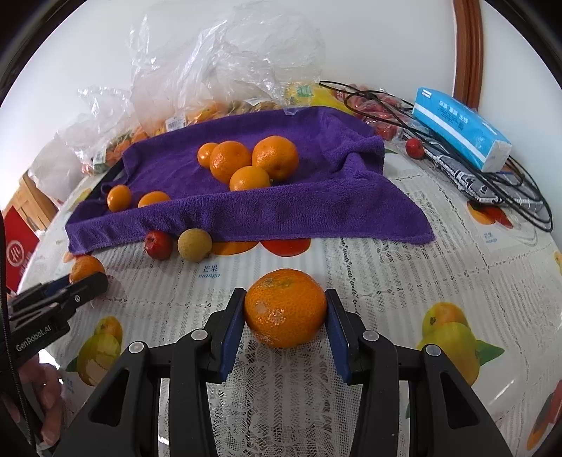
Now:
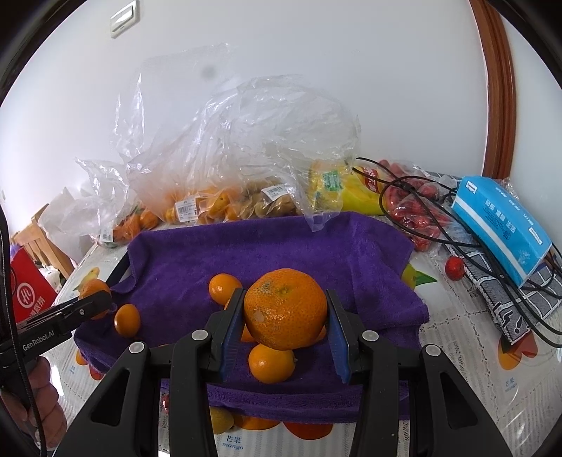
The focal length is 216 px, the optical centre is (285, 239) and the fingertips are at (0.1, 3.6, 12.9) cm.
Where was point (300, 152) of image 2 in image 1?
[277, 65]
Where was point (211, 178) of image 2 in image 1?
[200, 94]
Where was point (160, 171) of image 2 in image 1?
[158, 86]
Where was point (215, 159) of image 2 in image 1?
[205, 75]
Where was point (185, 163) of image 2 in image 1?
[179, 80]
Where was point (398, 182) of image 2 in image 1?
[362, 93]
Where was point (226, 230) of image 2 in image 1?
[212, 126]
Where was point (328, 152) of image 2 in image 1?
[299, 62]
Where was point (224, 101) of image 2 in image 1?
[217, 26]
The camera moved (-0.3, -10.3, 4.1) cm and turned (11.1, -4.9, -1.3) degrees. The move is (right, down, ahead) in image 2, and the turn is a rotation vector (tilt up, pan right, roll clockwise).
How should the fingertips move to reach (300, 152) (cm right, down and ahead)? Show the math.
Match in image 1: (277, 65)
Lens distortion: too large to triangulate
Depth ≈ 25.4 cm
Right of the camera ≈ 1.9 cm
Down from the camera ≈ -10.8 cm
Offset = (right, down, depth) − fingertips = (1.9, -10.8, 25.4) − (0.1, 3.6, 12.9) = (1.8, -14.4, 12.5) cm
If I closed now, would that point be between the fingertips? no
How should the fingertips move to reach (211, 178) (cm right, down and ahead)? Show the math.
Match in image 1: (200, 94)
Lens distortion: too large to triangulate
Depth ≈ 29.7 cm
Right of the camera ≈ -10.9 cm
Down from the camera ≈ -9.0 cm
Offset = (right, down, depth) − fingertips = (-10.9, -9.0, 29.7) − (0.1, 3.6, 12.9) = (-11.0, -12.6, 16.8) cm
If I closed now, would that point be between the fingertips? no
